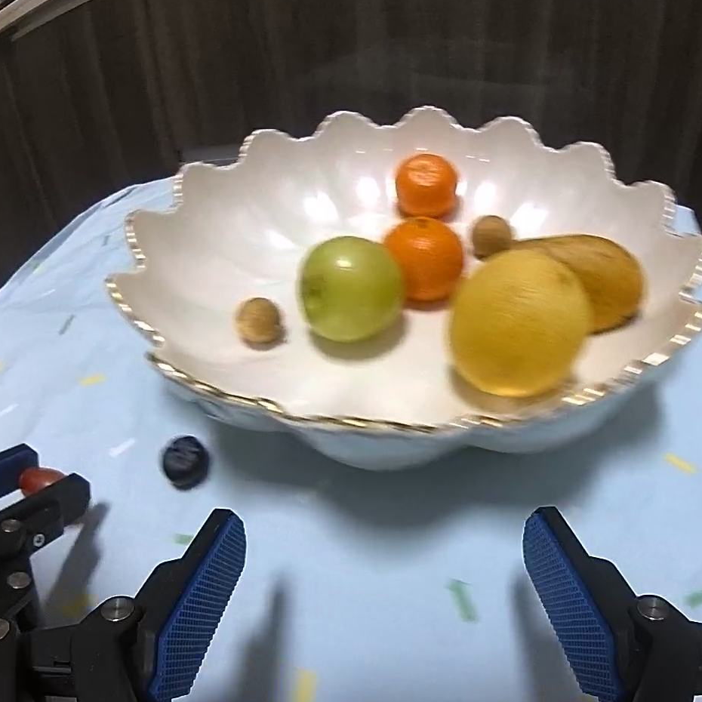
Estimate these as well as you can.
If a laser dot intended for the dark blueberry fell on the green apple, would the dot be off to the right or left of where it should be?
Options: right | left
right

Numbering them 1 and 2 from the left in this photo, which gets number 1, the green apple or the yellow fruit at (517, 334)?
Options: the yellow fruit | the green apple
the green apple

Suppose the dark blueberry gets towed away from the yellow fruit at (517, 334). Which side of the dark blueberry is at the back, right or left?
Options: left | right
right

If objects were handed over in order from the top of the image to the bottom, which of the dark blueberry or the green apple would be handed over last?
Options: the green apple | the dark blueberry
the dark blueberry

